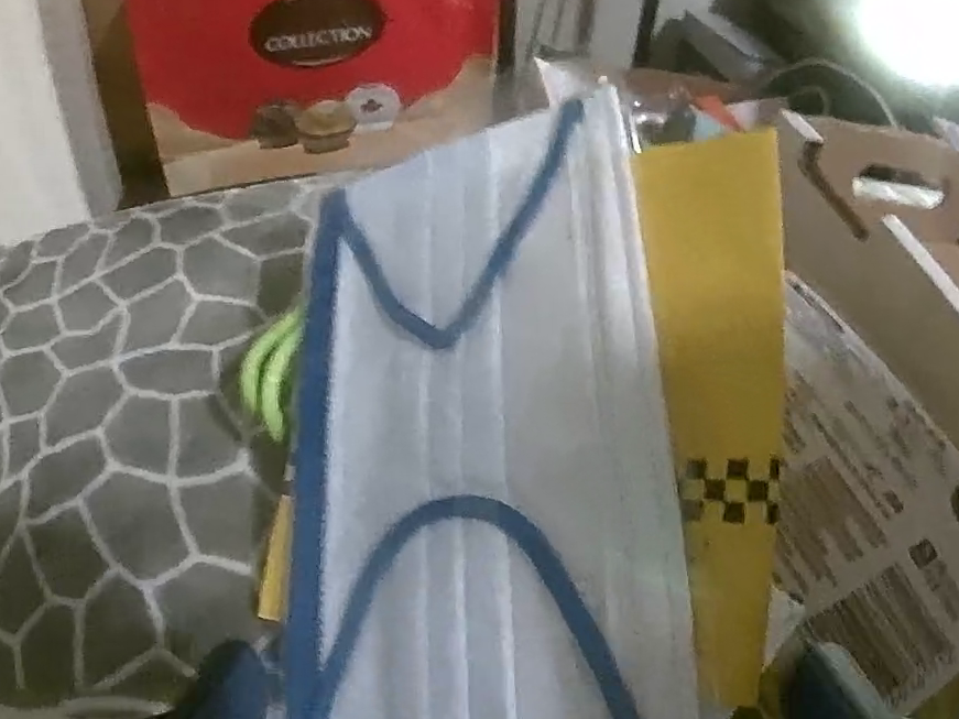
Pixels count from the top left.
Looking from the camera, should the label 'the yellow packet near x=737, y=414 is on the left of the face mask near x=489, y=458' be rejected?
Yes.
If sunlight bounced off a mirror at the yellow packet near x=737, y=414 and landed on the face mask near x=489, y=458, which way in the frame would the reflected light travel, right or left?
Left.
